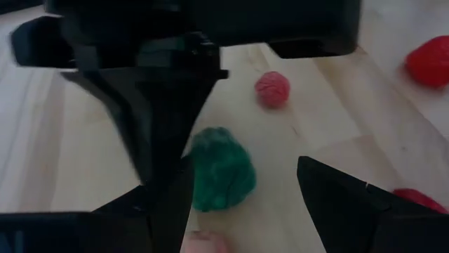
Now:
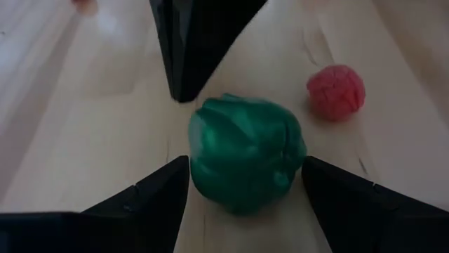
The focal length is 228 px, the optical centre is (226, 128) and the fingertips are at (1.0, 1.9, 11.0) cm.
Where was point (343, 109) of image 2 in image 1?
[278, 99]
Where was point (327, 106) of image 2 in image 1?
[268, 98]
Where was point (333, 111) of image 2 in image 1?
[272, 101]
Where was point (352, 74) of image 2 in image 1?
[281, 77]
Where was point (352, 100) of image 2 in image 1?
[282, 92]
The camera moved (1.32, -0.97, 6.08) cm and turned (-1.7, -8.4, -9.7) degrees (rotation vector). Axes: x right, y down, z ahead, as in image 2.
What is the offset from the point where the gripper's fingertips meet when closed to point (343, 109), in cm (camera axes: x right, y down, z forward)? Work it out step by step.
In image 1: (278, 99)
Lens distortion: small
Corrected for the turn = (278, 99) rotated by (1.7, 8.4, 9.7) degrees = (320, 103)
Shift in x = 320 - 343 = -23 px
Pixels from centre = 320 - 226 = 94 px
Depth = (focal length * move right - pixels from centre * move ahead) / shift = (228 * 1.32 - 94 * 6.08) / (-23) = (300.96 - 571.52) / (-23) = -270.56 / (-23) = 11.8 cm
Right of the camera = (x - centre x) * depth / focal length = (343 - 226) * 11.8 / 228 = 6.1 cm
Down from the camera = (y - centre y) * depth / focal length = (109 - 128) * 11.8 / 228 = -1.0 cm
Offset = (right, down, depth) - fingertips = (6.1, -1.0, 11.8) - (1.0, 1.9, 11.0) = (5.1, -2.9, 0.8) cm
Between the fingers? no
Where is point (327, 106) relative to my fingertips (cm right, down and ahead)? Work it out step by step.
In image 1: (268, 98)
Lens distortion: small
Corrected for the turn = (268, 98) rotated by (1.7, 8.4, 9.7) degrees = (309, 101)
Shift in x = 309 - 327 = -18 px
Pixels from centre = 309 - 226 = 83 px
Depth = (focal length * move right - pixels from centre * move ahead) / shift = (228 * 1.32 - 83 * 6.08) / (-18) = (300.96 - 504.64) / (-18) = -203.68 / (-18) = 11.3 cm
Right of the camera = (x - centre x) * depth / focal length = (327 - 226) * 11.3 / 228 = 5.0 cm
Down from the camera = (y - centre y) * depth / focal length = (106 - 128) * 11.3 / 228 = -1.1 cm
Offset = (right, down, depth) - fingertips = (5.0, -1.1, 11.3) - (1.0, 1.9, 11.0) = (4.0, -3.0, 0.3) cm
Between the fingers? no
